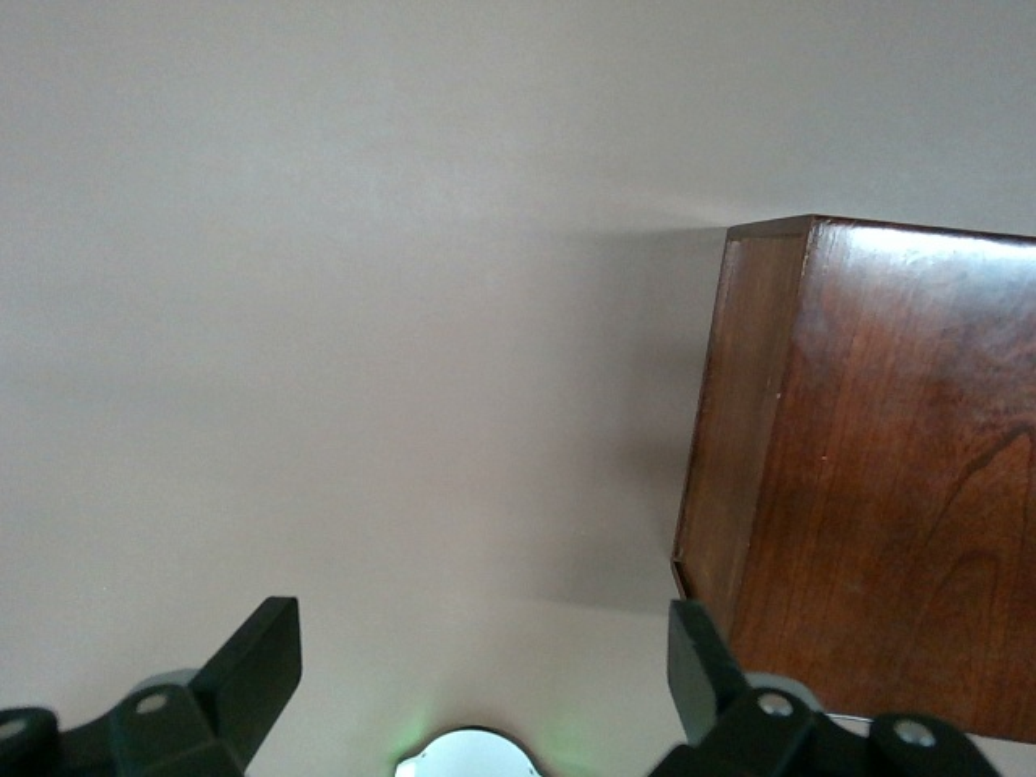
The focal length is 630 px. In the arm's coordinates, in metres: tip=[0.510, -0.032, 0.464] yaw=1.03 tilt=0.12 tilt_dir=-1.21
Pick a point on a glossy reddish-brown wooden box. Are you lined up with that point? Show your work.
Glossy reddish-brown wooden box: at (858, 533)
Where the gripper would land: (548, 372)
Gap right in the image ~ 0.216 m
Gap up in the image ~ -0.080 m
Image right, in the arm's axes = (cos(yaw), sin(yaw)) = (cos(1.03), sin(1.03)) = (0.515, 0.857)
Image up, in the arm's axes = (-sin(yaw), cos(yaw)) = (-0.857, 0.515)
Move = gap right * image right + gap up * image up = 0.216 * (0.515, 0.857) + (-0.080) * (-0.857, 0.515) = (0.180, 0.144) m
Target = tip + move = (0.510, -0.032) + (0.180, 0.144) = (0.690, 0.112) m
Distance to move = sqrt(0.180**2 + 0.144**2) = 0.231 m
Lined up (within 0.02 m)? 0.231 >= 0.02, so no
